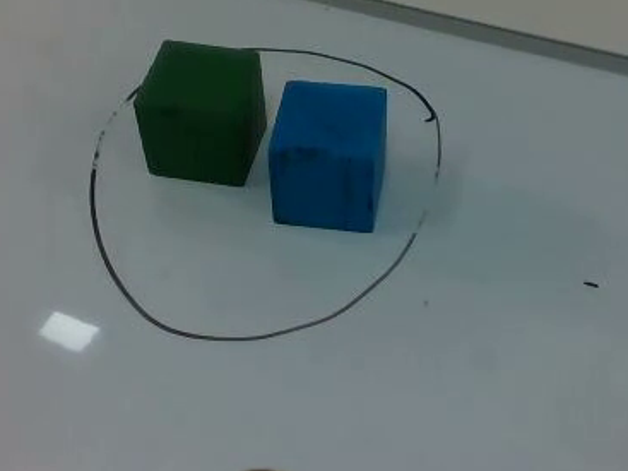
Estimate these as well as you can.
From the viewpoint of someone standing in front of the camera but facing toward the lens, on which side, left or right, does the solid blue cube at <327, 146> sit relative to the green cube at <202, 95>? -> left
Which of the green cube at <202, 95> or the solid blue cube at <327, 146> does not have the other one to its right, from the camera's view? -> the solid blue cube
To spot the whiteboard at <505, 437> near the end of an edge-to-edge sweep of the photo, should the sweep begin at the left or right edge? -> left
Suppose the planner mirrors the frame horizontally. Which side, left or right, holds the whiteboard at <505, 437>? -> left
